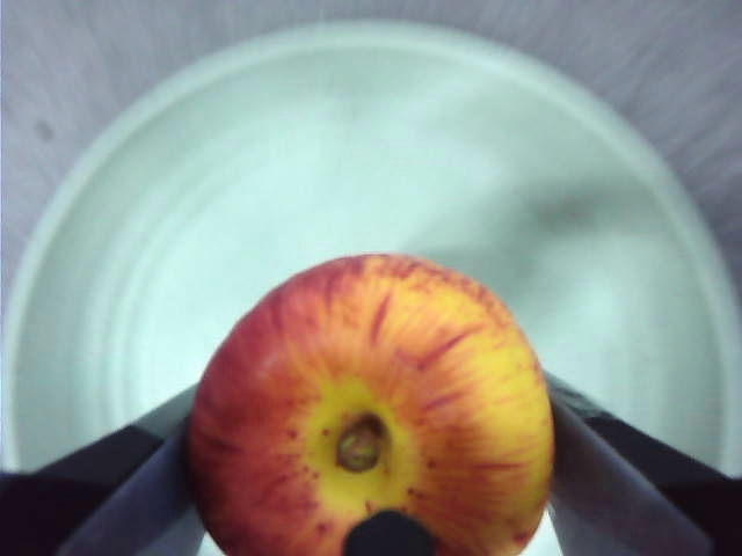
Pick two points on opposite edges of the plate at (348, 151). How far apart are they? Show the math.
Real size ≈ 23.1 cm
Opposite edges: (30, 246), (714, 248)
Apparent size = √((714 - 30)² + (248 - 246)²) = 684 px
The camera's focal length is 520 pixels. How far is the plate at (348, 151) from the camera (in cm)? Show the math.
Distance from the camera = focal length × real size / apparent size = 520 × 23.1 / 684 = 17.6 cm
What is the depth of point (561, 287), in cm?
17.0
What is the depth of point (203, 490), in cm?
9.3
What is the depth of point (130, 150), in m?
0.188
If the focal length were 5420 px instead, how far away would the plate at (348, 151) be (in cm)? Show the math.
Distance from the camera = focal length × real size / apparent size = 5420 × 23.1 / 684 = 183.0 cm
